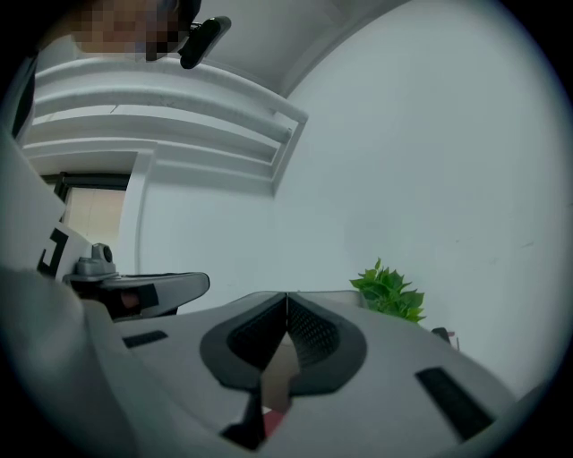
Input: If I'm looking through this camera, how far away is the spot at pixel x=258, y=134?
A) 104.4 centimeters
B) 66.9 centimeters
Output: A
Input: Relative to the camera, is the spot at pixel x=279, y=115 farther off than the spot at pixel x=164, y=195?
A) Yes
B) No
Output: A
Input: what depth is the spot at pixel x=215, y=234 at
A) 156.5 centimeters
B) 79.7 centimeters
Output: B
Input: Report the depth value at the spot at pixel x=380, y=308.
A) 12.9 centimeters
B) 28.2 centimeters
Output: B
